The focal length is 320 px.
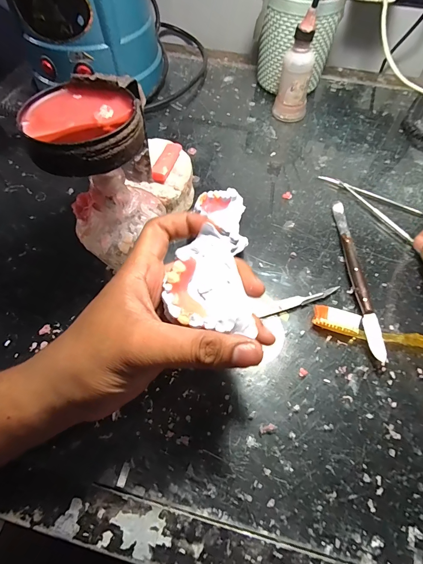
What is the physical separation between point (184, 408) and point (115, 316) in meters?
0.105

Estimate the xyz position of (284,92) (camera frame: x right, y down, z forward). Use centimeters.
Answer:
(9.1, -23.6, 39.5)

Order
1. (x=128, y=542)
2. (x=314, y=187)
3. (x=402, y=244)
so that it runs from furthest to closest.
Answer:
(x=314, y=187), (x=402, y=244), (x=128, y=542)

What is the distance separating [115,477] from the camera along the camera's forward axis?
0.218 m

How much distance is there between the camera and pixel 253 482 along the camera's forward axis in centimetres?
21.7

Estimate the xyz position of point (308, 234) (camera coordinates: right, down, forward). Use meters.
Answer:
(0.100, -0.049, 0.326)

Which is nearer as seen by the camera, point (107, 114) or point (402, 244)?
point (107, 114)

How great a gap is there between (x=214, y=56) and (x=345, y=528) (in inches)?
23.72

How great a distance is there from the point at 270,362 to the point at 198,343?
11.4 cm

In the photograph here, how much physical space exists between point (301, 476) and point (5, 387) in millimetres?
196

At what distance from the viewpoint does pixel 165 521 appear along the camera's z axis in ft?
0.679

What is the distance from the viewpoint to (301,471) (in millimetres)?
221

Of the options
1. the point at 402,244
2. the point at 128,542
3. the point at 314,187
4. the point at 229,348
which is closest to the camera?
the point at 229,348

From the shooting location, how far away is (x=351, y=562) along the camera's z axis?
0.651 feet

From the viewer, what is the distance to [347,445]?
22.9 cm

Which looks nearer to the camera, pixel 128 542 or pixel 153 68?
pixel 128 542

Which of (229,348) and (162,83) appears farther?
(162,83)

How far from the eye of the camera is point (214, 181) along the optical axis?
36.4cm

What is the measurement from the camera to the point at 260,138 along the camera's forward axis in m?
0.402

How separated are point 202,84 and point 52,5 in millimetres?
209

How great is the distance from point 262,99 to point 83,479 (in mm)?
479

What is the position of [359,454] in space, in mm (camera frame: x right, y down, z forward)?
(105, 123, 226)

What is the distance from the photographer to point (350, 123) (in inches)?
16.54
